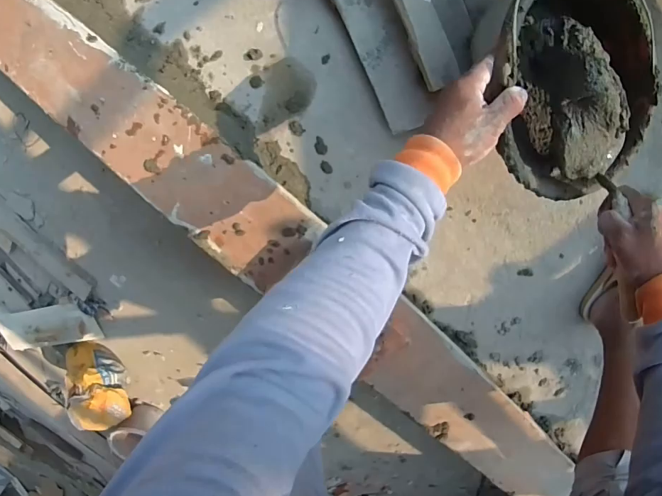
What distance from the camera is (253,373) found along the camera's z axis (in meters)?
0.278

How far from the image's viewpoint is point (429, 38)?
458mm

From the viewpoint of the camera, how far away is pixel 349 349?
321 millimetres

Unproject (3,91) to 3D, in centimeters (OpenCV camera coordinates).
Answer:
(-91.3, -46.1, 92.9)

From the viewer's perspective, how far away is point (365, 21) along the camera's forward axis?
19.82 inches

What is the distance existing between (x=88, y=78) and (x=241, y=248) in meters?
0.328

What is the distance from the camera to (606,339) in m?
0.580

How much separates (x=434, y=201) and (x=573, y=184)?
0.741 feet

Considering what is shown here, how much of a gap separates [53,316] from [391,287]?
4.208 feet

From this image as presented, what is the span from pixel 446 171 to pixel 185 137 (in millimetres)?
342

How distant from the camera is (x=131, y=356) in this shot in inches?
51.47

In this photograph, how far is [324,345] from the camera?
302mm

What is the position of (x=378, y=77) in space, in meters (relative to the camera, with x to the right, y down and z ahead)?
(0.067, -0.219, 0.536)

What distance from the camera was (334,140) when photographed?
602mm

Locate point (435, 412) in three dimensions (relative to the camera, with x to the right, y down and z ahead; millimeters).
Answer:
(183, 271, 683)

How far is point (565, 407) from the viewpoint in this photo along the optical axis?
77.6cm

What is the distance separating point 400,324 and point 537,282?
26.8cm
